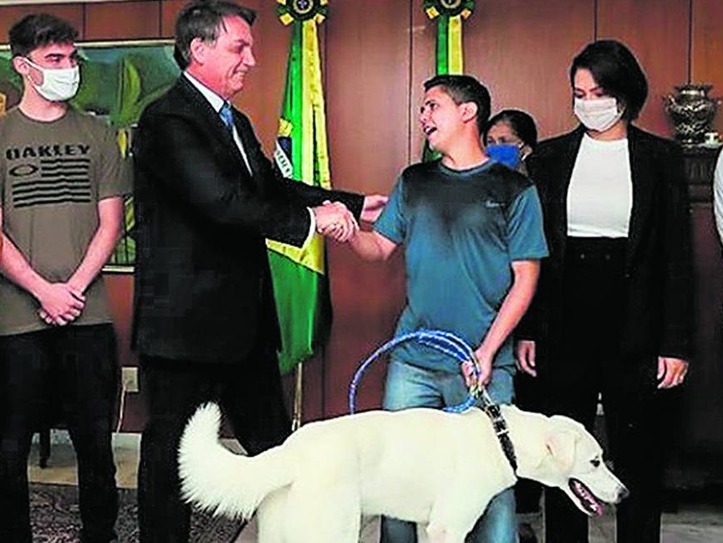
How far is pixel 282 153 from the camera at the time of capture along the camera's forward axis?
3770 millimetres

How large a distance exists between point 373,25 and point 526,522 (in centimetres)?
209

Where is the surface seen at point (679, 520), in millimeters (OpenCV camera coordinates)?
(1056, 828, 3285)

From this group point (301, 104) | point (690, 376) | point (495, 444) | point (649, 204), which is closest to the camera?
point (495, 444)

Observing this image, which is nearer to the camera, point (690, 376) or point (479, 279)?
point (479, 279)

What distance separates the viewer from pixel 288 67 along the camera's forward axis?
388cm

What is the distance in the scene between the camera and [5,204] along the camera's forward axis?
2.49 m

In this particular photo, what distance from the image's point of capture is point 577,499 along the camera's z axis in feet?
6.67

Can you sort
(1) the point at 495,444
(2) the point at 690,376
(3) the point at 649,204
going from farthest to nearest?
(2) the point at 690,376
(3) the point at 649,204
(1) the point at 495,444

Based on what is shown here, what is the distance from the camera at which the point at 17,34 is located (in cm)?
254

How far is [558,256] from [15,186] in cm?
138

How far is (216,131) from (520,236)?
27.8 inches

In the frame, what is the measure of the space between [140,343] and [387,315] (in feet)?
7.01

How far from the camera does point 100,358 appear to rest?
99.7 inches

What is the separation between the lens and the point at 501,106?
400 cm

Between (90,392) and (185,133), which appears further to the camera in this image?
(90,392)

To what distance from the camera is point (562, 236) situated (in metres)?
2.37

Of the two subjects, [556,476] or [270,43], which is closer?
[556,476]

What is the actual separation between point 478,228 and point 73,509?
75.5 inches

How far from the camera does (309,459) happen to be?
180cm

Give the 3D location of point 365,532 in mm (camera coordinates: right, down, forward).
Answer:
(13, 820, 3078)

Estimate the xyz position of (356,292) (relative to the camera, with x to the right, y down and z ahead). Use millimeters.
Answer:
(-22, 89, 4157)

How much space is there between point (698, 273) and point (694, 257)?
54mm
